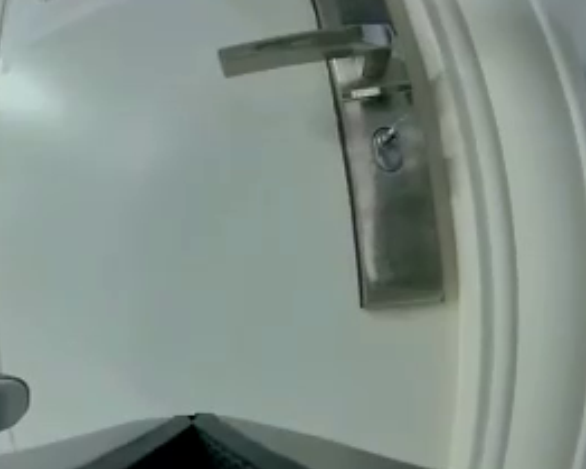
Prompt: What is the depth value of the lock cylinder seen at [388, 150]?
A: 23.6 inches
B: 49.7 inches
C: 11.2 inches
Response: C

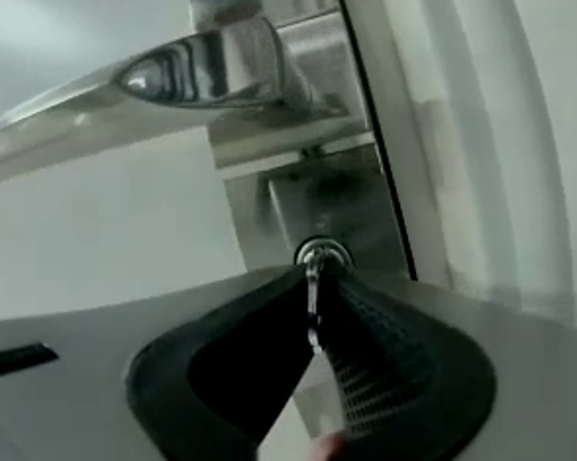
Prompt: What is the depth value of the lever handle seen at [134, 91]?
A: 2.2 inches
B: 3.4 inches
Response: A

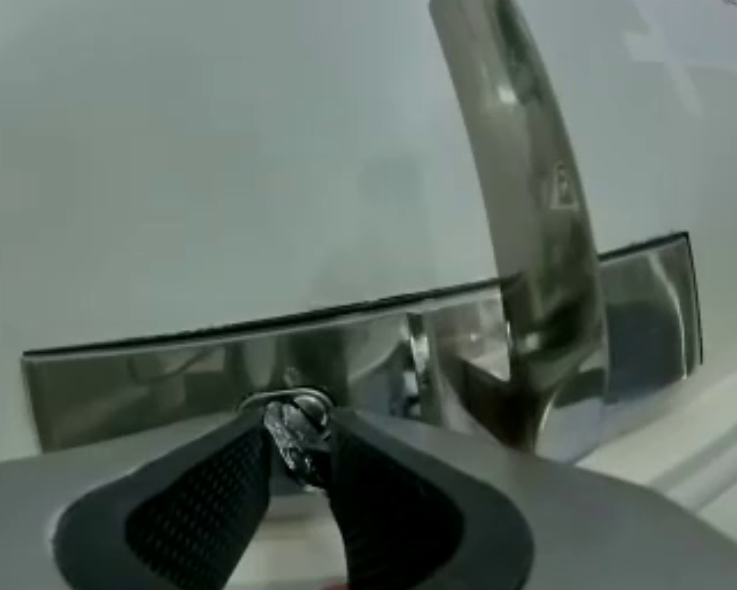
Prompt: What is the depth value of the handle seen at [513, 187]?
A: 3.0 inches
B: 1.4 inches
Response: A

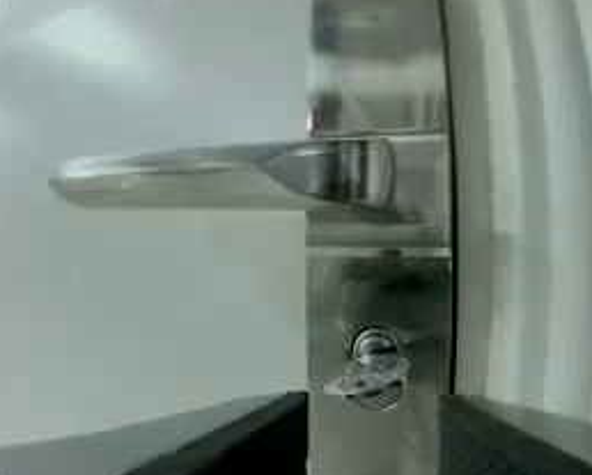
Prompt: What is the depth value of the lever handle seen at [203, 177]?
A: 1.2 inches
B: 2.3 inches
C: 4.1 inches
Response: C

